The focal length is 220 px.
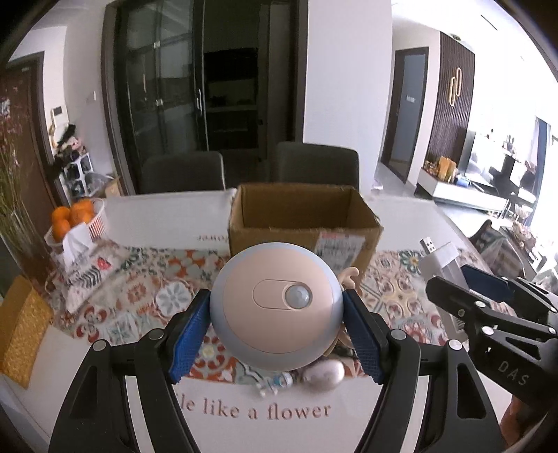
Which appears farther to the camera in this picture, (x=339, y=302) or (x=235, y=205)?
(x=235, y=205)

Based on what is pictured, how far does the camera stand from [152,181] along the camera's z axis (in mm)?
750

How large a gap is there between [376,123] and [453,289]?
1.58m

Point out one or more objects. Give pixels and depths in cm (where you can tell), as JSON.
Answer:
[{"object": "pinkish oval case", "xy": [323, 371], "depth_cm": 25.4}, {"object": "tissue pack", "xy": [75, 244]}, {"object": "small bottle", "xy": [279, 380], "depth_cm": 24.8}, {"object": "open cardboard box", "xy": [303, 216], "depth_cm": 45.1}]

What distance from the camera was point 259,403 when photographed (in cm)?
23.8

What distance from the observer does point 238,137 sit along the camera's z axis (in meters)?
3.11

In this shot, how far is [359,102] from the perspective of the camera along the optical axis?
1.18 m

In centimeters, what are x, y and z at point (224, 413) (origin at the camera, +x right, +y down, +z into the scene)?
(-7.4, 25.0, 22.2)

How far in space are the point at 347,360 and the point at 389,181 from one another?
119.00 inches

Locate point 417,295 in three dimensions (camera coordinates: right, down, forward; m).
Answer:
(0.307, 0.128, 0.381)

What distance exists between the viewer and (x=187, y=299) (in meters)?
0.38

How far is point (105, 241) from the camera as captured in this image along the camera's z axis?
1.357 ft

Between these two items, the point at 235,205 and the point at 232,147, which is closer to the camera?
the point at 235,205

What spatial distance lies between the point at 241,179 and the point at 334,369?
2392 mm

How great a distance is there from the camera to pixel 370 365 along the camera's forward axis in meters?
0.07

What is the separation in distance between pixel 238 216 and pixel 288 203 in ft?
0.36

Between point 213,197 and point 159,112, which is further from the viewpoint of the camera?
point 159,112

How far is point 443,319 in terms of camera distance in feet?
0.37
